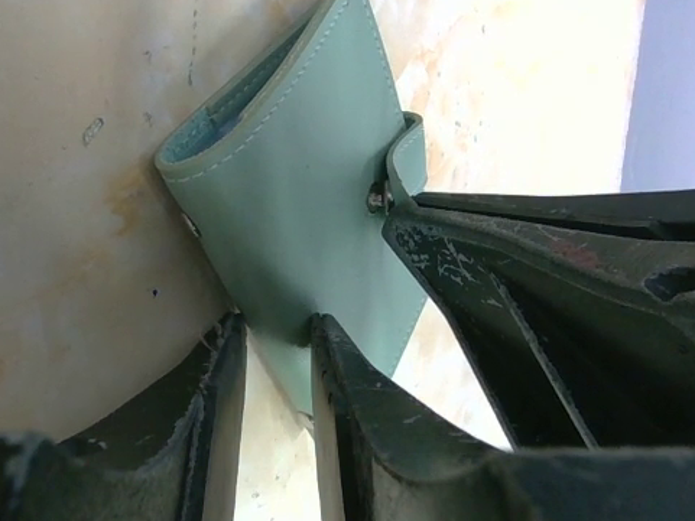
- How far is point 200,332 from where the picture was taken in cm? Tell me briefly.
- Relative to the camera, point 200,332 sits at a depth of 14.3 cm.
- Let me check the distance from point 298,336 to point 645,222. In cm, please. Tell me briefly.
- Going straight from point 298,336 to point 645,222 covers 7.7 cm.
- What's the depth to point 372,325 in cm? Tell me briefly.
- The distance between the lens and point 372,325 is 17.6 cm.
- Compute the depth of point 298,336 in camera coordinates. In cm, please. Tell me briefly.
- The camera sees point 298,336 at a depth of 15.1 cm.
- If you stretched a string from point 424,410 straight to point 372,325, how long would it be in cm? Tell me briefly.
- Point 372,325 lies at a distance from point 424,410 of about 8.6 cm.
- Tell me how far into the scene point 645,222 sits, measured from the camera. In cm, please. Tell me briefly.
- Along the camera's viewing axis, point 645,222 is 12.1 cm out.
